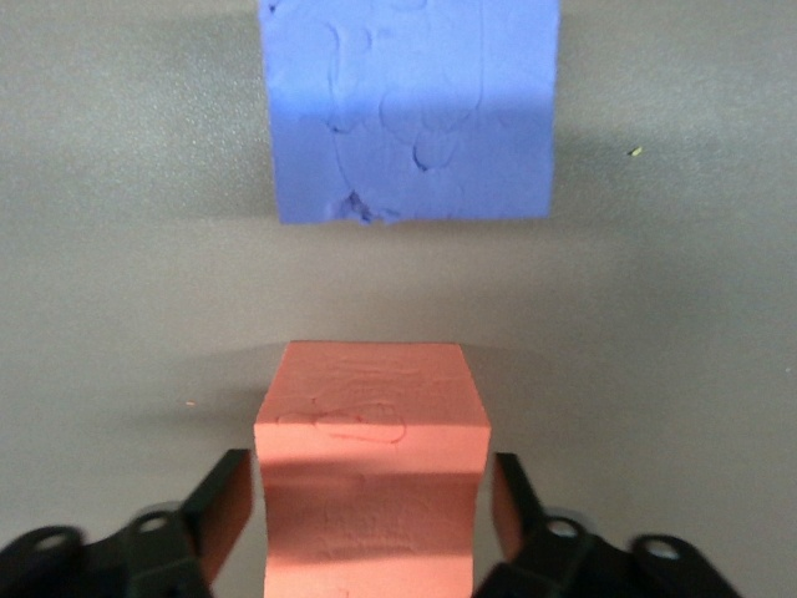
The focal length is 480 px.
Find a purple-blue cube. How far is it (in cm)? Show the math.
Position in the image: (409, 107)
Edge pixels: (268, 112), (553, 112)
Span in the image = 553 - 268 = 285 px
Actual span ≈ 6.0 cm
Depth = focal length · actual span / span in the image = 480 · 6.0 / 285 = 10.1 cm
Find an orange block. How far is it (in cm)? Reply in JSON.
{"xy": [372, 425], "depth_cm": 12.4}
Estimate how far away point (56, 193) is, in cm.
15.7
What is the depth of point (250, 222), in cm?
16.3
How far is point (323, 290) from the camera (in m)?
0.172
